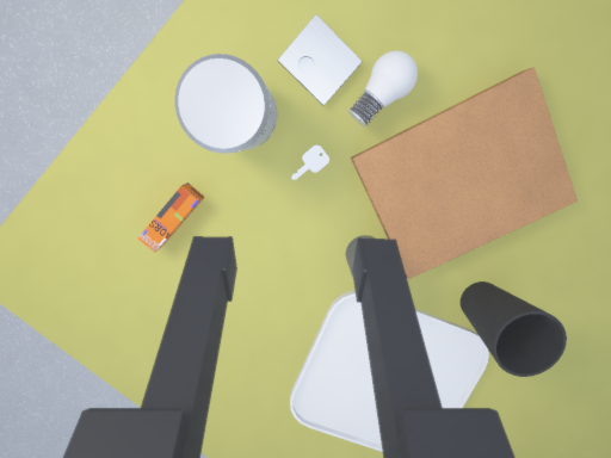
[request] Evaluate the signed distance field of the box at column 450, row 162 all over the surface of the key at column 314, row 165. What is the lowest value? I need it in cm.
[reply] 2.3
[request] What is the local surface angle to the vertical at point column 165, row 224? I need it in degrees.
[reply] 90
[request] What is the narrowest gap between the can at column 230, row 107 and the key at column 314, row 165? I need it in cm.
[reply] 4.0
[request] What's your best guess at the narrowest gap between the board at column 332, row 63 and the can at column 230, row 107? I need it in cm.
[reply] 2.7
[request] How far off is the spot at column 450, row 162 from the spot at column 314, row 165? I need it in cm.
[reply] 14.3
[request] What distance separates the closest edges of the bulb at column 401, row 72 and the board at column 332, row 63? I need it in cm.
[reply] 1.4
